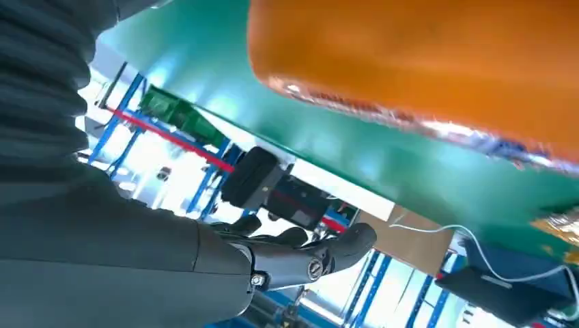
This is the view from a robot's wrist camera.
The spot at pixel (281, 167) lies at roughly 102.1 cm from the camera.
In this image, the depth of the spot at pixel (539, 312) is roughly 45.8 cm.
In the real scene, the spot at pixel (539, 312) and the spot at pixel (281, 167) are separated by 73.6 cm, point to point.
